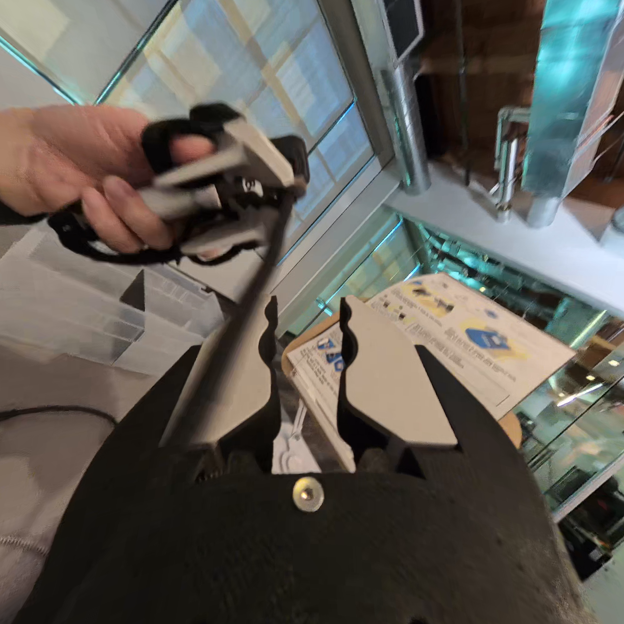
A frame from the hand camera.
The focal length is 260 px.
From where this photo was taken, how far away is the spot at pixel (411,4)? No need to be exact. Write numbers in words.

One hundred eighty-four centimetres.

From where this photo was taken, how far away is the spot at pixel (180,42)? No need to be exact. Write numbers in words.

Two hundred one centimetres.

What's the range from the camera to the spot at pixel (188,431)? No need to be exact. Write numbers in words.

Seven centimetres.

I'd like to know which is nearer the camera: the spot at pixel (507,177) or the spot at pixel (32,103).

The spot at pixel (32,103).

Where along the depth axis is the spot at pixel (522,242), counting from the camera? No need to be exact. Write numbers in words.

Two hundred fifty centimetres.

